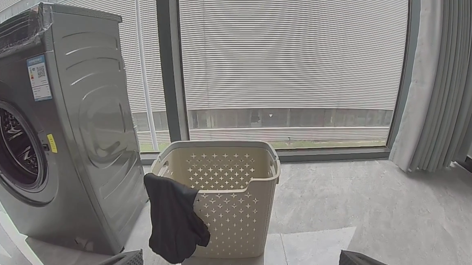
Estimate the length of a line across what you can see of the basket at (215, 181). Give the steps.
Physical size ≈ 42.0 cm
Edges: (215, 140), (215, 257)
Apparent size = 257 − 140 = 117 px
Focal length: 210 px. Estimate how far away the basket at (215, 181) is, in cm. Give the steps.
Depth = focal length × physical size ÷ apparent size = 210 × 42.0 ÷ 117 = 75.4 cm
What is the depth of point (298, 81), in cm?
120.0
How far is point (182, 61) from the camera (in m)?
1.140
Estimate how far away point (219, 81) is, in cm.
119.3
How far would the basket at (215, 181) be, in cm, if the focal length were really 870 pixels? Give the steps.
Depth = focal length × physical size ÷ apparent size = 870 × 42.0 ÷ 117 = 312.3 cm
